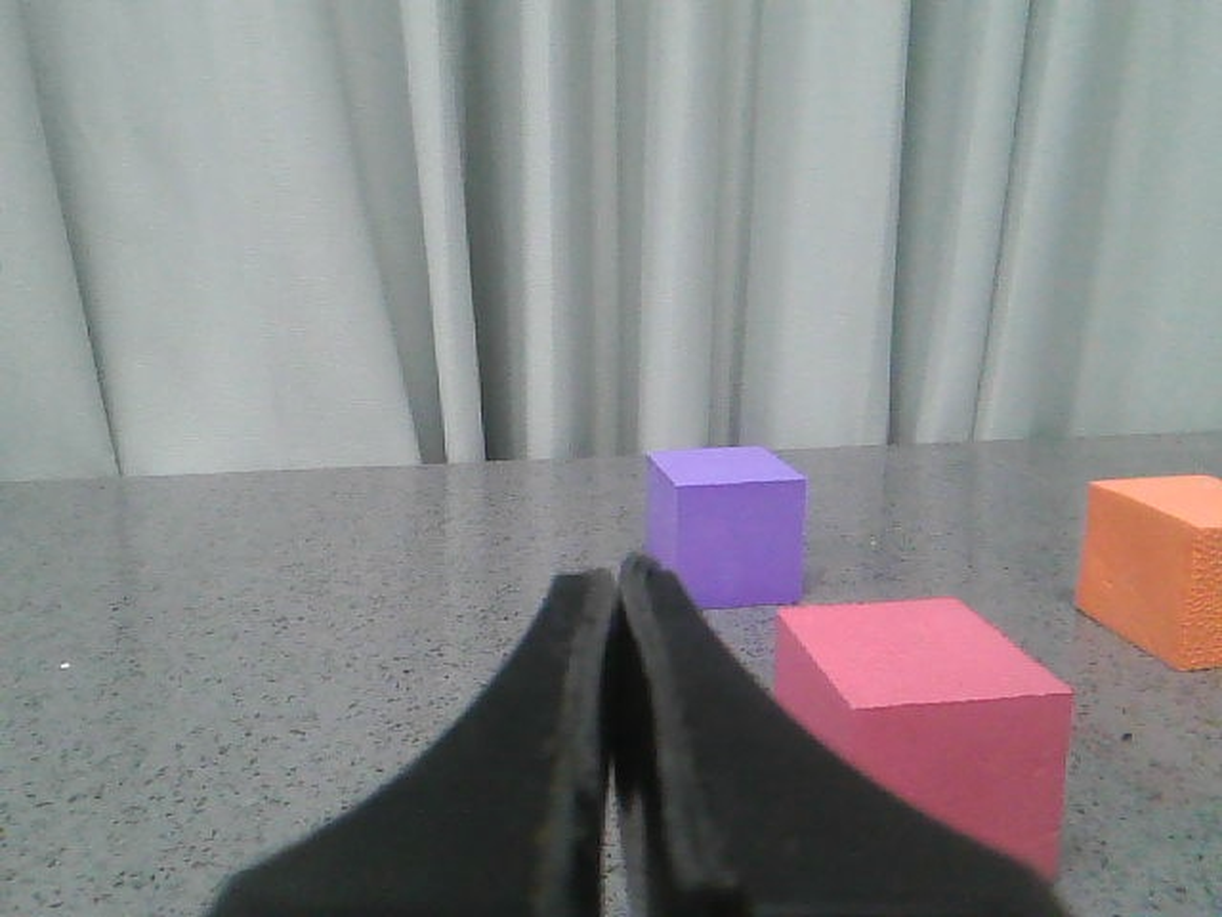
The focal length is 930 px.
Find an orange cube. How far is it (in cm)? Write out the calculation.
Position in the image: (1152, 545)
Endpoints: (1148, 478), (1148, 650)
Apparent size = 650 − 478 = 172 px
Physical size ≈ 7.3 cm
Distance from the camera = focal length × physical size / apparent size = 930 × 7.3 / 172 = 39.5 cm
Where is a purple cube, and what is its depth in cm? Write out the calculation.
Position in the image: (728, 507)
Endpoints: (726, 447), (726, 606)
Apparent size = 606 − 447 = 159 px
Physical size ≈ 7.8 cm
Distance from the camera = focal length × physical size / apparent size = 930 × 7.8 / 159 = 45.6 cm
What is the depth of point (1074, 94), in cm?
67.9
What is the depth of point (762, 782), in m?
0.070
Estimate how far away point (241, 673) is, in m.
0.371
